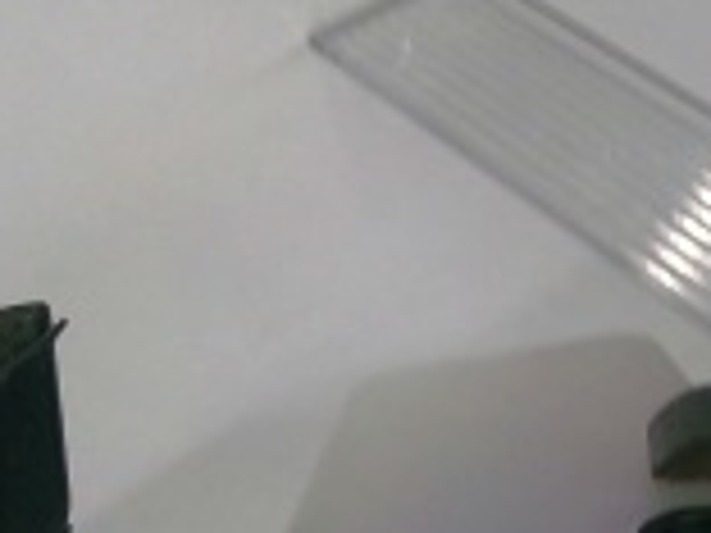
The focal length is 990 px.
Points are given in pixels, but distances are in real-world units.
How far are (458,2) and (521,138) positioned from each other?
91mm

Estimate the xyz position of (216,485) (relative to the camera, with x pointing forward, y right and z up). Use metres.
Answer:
(0.268, -0.038, -0.060)

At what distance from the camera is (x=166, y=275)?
316 millimetres

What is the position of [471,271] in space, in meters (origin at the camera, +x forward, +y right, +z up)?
(0.335, 0.040, -0.002)

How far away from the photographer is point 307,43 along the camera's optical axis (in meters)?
0.410

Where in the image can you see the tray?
[685,88]

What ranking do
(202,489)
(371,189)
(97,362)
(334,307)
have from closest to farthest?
(202,489), (97,362), (334,307), (371,189)

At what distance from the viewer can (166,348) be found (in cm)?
29.7

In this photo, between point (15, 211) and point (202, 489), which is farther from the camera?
point (15, 211)

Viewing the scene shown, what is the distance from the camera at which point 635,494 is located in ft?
0.523

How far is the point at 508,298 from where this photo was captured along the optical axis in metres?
0.328

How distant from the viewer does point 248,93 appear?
15.10 inches

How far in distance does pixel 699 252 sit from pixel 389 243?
4.47 inches

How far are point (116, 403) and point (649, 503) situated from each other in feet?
0.561

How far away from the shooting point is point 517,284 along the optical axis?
33.3cm

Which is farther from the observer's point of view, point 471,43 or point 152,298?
point 471,43

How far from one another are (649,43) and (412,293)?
0.190 metres

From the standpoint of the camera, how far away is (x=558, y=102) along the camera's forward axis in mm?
402
